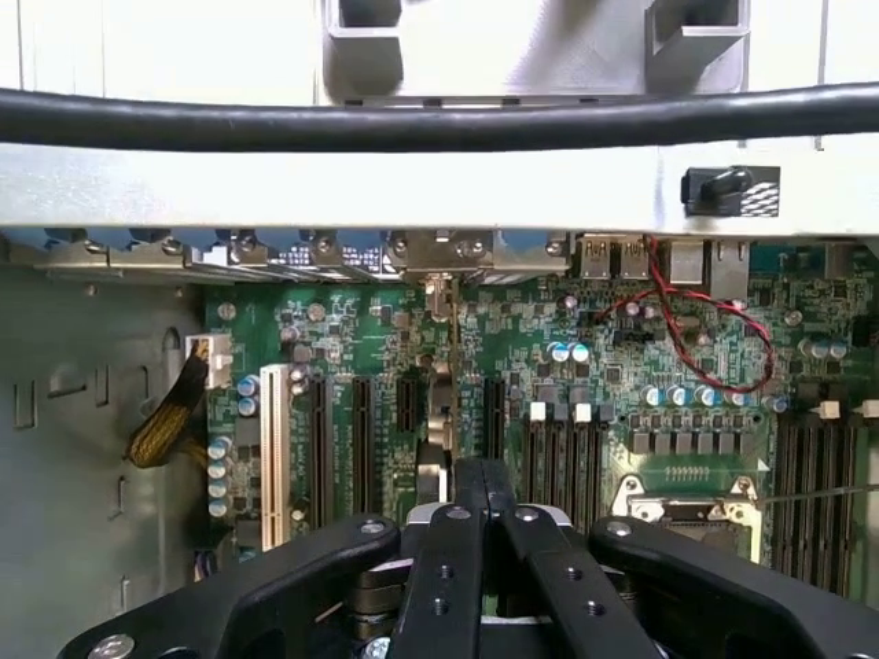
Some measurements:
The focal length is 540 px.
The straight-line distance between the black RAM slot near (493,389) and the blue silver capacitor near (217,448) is 132 mm.
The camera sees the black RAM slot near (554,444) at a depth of 256 mm.
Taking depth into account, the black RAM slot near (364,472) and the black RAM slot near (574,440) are 101 mm apart.
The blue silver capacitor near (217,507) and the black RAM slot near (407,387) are 105 mm apart.
